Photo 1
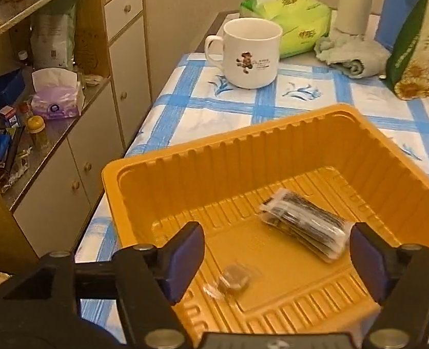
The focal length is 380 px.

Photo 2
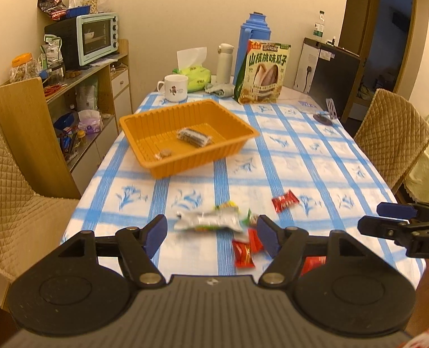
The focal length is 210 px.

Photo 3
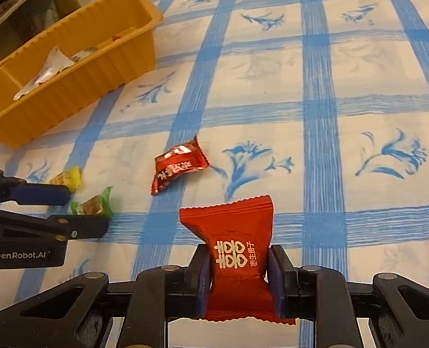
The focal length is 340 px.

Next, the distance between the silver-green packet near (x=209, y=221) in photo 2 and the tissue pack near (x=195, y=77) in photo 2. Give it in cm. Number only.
63
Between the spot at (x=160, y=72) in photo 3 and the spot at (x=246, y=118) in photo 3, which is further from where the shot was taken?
spot at (x=160, y=72) in photo 3
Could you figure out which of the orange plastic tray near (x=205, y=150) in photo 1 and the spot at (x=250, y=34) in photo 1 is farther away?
spot at (x=250, y=34) in photo 1
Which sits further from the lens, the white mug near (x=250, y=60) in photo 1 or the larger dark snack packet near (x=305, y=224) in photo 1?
white mug
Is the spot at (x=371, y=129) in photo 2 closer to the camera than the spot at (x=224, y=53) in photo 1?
no
